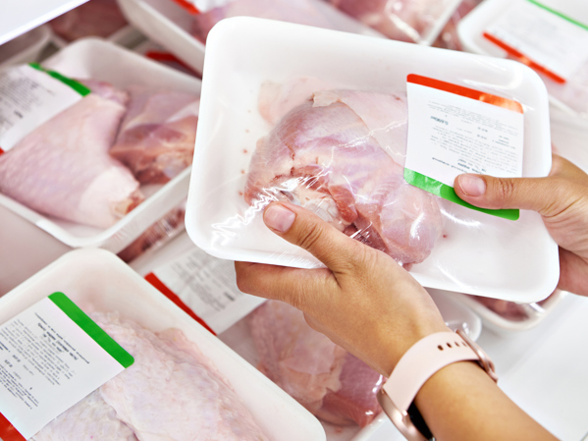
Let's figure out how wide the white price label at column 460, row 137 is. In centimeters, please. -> Approximately 8.0 cm.
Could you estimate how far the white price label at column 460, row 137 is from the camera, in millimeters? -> About 431 mm.
